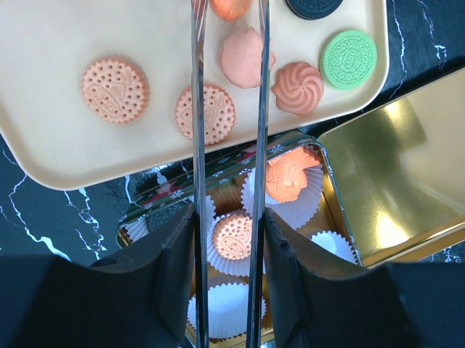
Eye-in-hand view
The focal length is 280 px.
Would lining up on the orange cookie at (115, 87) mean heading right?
no
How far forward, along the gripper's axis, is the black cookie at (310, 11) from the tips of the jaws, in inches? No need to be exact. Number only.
6
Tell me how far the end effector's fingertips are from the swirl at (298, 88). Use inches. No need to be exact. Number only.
5
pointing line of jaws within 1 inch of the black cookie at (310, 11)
no
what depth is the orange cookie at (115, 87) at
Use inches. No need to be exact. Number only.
8
